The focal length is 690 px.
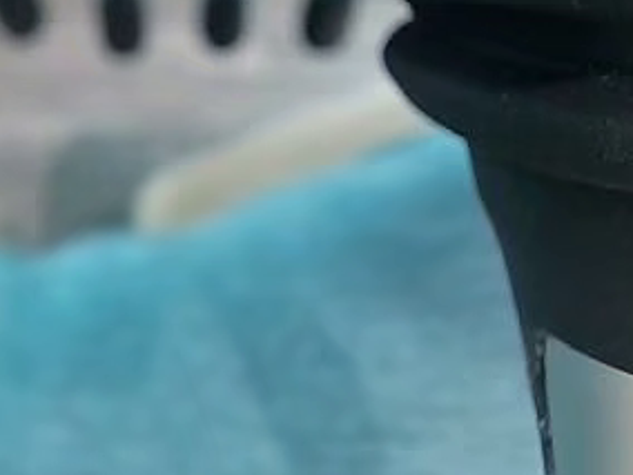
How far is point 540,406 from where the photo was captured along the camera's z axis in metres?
0.10

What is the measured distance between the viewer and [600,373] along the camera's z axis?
3.55 inches

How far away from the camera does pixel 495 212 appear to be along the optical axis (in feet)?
0.29

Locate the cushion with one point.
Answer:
(23,464)

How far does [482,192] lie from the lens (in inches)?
3.59

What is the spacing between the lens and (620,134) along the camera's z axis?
6.6 cm

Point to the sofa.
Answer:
(246, 166)
